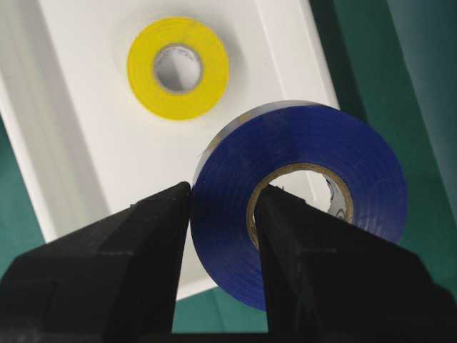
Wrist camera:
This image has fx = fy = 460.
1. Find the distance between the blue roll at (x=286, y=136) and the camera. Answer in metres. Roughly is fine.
Approx. 0.14 metres
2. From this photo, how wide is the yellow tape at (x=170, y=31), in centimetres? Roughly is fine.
Approx. 7 centimetres
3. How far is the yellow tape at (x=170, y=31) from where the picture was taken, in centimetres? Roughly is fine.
Approx. 33 centimetres
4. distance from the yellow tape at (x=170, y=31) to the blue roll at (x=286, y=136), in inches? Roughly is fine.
Approx. 9 inches
